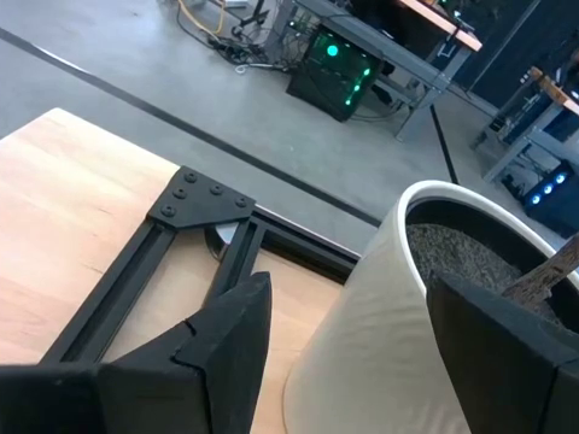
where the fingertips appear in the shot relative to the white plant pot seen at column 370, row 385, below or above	above
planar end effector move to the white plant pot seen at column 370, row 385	right: 0.012 m and down: 0.054 m
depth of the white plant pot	0.148 m
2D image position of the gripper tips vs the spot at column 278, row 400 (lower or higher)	higher
